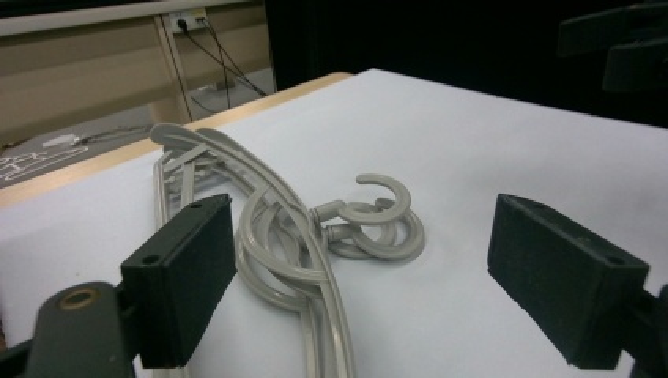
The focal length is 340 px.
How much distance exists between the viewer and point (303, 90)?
0.650m

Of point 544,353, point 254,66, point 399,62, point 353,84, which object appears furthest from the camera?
point 254,66

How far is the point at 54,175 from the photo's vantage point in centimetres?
42.7

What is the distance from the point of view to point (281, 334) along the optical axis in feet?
0.715

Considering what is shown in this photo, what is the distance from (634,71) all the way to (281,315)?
0.247 m

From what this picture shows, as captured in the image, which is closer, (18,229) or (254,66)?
(18,229)

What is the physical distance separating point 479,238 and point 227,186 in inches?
9.64

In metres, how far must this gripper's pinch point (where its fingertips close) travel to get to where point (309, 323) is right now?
0.133

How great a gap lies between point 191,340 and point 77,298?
24mm

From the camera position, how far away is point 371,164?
38.2 cm

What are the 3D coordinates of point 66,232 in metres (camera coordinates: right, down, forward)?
(-0.240, 0.039, 0.304)

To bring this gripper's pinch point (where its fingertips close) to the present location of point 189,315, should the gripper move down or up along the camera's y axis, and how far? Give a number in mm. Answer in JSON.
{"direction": "down", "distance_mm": 20}

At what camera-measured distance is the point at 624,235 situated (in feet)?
0.908

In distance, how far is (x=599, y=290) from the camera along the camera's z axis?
0.066 m

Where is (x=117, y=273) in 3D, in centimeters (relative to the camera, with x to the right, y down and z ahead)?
(-16.9, 6.5, 26.4)

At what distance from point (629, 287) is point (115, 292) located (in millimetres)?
98

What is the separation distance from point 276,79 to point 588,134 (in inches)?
56.39

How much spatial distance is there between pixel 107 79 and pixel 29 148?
0.966 metres

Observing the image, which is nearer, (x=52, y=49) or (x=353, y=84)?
(x=353, y=84)

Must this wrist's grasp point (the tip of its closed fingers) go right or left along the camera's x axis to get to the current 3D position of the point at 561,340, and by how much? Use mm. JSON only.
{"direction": "right", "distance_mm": 41}

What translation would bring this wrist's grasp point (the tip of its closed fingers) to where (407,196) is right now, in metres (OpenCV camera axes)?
(0.049, -0.002, 0.161)

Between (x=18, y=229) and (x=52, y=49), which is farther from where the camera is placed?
(x=52, y=49)

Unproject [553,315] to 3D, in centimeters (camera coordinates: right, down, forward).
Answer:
(5.0, 2.9, 7.7)

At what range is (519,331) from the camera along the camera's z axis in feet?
0.702

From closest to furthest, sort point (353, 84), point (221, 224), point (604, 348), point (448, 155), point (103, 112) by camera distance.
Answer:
point (604, 348) < point (221, 224) < point (448, 155) < point (353, 84) < point (103, 112)

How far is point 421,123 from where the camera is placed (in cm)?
46.2

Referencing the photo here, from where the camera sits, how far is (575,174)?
1.144ft
